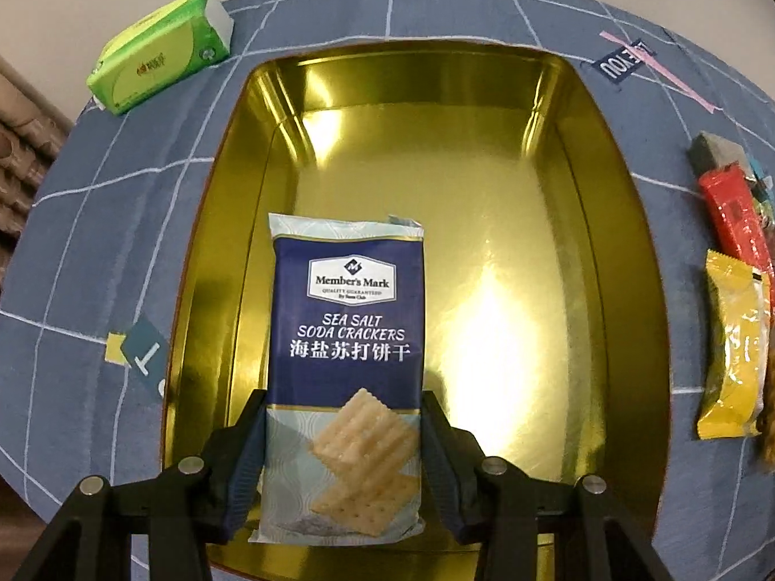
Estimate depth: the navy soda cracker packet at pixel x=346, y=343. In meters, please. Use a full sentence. The distance from the camera to the navy soda cracker packet at pixel x=346, y=343 is 0.111 m.
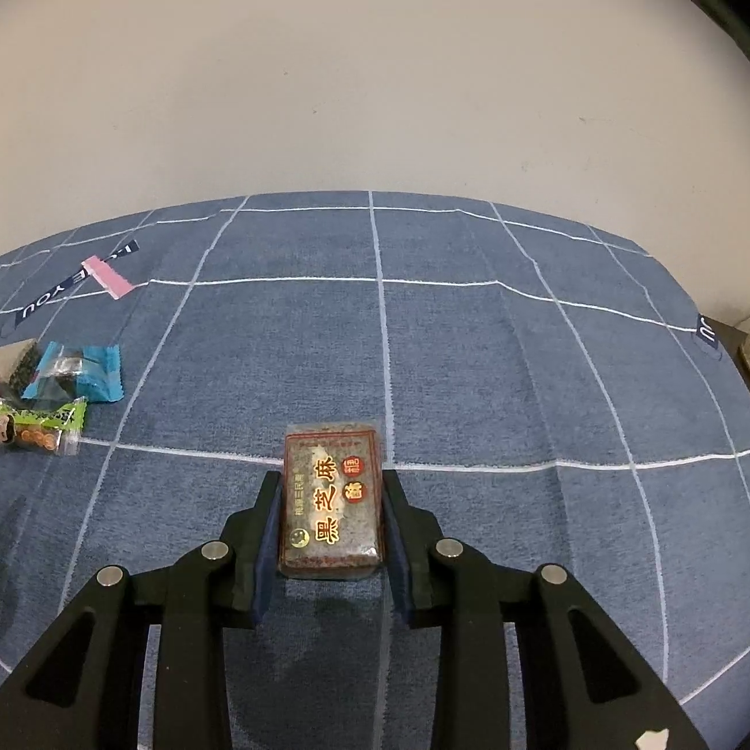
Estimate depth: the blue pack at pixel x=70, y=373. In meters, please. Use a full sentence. The distance from the camera to the blue pack at pixel x=70, y=373 is 0.147 m.
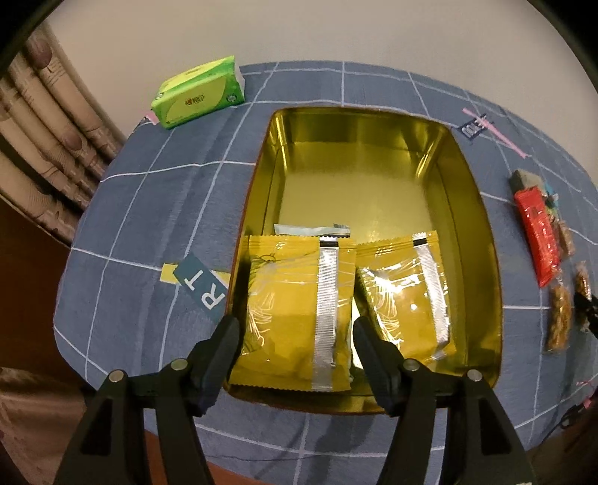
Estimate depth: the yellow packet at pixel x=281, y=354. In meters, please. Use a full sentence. The distance from the camera to the yellow packet at pixel x=281, y=354 is 0.121 m.
